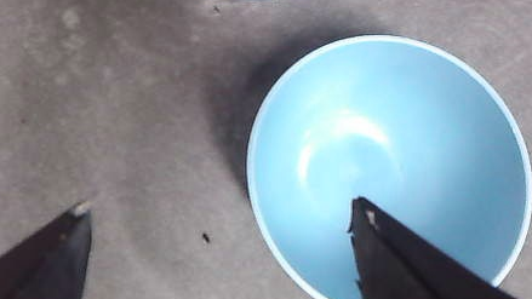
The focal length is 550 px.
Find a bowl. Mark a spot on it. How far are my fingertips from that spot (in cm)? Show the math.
Where the fingertips would meet: pixel (226, 217), depth: about 12.3 cm
Bowl: pixel (384, 120), depth: about 28.4 cm
Forward = object depth - fingertip depth = 28.4 - 12.3 = 16.1 cm
Right of the fingertips: about 8.3 cm
Down from the fingertips: about -1.2 cm
Total distance = sqrt(forward^2 + right^2 + down^2) = sqrt(16.1^2 + 8.3^2 + (-1.2)^2) = 18.2 cm
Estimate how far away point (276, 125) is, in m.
0.256
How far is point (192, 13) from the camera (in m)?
0.310
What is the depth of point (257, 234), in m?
0.281
